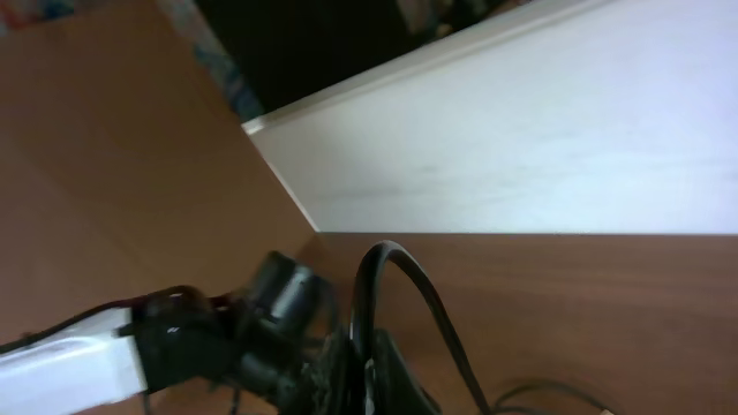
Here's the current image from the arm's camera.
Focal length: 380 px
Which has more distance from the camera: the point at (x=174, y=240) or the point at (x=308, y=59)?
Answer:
Farther: the point at (x=308, y=59)
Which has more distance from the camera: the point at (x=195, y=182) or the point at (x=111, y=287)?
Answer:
Farther: the point at (x=195, y=182)
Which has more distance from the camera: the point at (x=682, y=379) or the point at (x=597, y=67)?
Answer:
Farther: the point at (x=597, y=67)
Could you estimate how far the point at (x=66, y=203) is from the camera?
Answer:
Maybe 719 mm.
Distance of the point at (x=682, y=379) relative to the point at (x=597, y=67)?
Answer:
About 391 mm apart.
